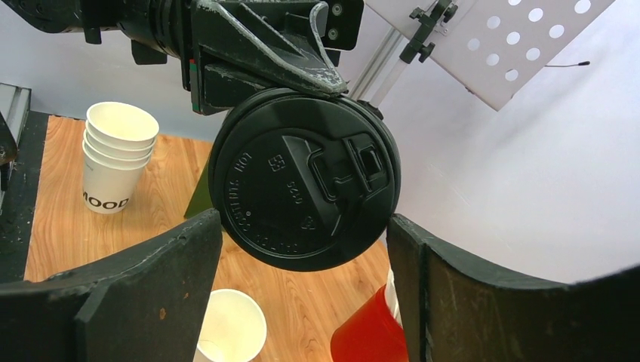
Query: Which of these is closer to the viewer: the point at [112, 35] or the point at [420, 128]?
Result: The point at [112, 35]
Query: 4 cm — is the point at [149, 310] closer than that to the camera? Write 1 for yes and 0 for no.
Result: 0
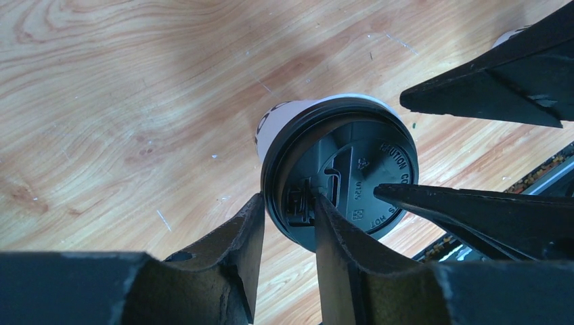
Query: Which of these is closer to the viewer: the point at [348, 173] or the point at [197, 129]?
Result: The point at [348, 173]
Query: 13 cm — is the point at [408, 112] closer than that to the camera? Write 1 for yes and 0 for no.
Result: 0
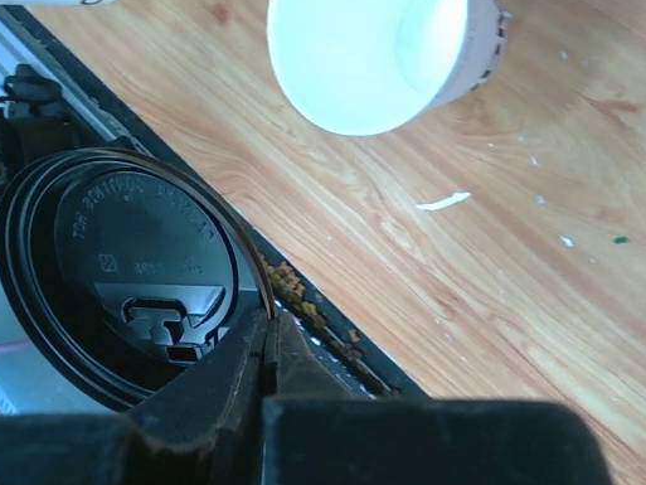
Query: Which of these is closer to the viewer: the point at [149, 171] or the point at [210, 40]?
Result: The point at [149, 171]
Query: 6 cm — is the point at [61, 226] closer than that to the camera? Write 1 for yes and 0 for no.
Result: 0
